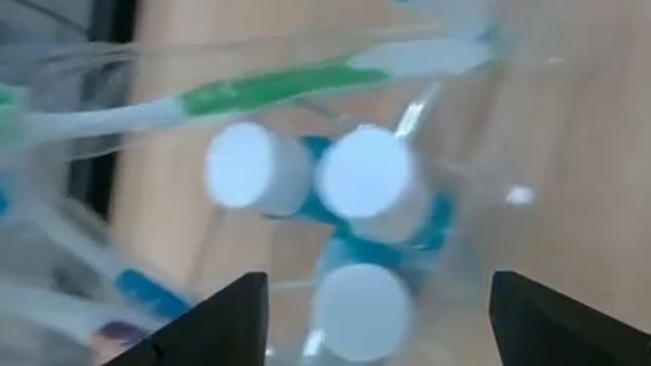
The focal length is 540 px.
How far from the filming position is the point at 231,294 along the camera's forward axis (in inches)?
3.62

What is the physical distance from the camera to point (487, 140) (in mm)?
199

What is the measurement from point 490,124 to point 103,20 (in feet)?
0.725

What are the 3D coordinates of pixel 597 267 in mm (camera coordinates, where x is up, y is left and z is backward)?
(-28, -90, -175)

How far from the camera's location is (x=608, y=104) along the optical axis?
0.588ft

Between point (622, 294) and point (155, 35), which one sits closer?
point (622, 294)

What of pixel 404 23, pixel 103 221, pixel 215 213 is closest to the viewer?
pixel 404 23

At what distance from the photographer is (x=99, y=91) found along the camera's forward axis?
0.965ft

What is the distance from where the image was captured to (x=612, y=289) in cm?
17.2

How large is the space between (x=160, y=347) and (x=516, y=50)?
0.171 m

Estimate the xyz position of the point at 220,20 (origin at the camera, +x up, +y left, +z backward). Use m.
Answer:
(0.083, 0.054, -0.276)

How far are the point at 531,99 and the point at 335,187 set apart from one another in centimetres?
10.3

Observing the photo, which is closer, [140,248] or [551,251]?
[551,251]

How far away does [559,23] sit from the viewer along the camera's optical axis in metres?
0.190

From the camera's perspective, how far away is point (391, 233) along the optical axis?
0.130 meters

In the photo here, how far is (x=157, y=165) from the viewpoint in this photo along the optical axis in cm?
28.7

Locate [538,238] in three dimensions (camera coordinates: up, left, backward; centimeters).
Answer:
(-1.9, -7.4, -18.6)

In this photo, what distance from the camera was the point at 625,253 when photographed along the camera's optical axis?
0.563 ft

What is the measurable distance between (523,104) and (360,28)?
0.257 feet

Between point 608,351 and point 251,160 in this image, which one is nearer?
point 608,351

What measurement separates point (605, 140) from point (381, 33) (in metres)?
0.098

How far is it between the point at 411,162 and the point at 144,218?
0.207 meters

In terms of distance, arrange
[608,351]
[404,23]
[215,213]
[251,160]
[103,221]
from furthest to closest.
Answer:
[103,221] > [215,213] > [404,23] > [251,160] > [608,351]
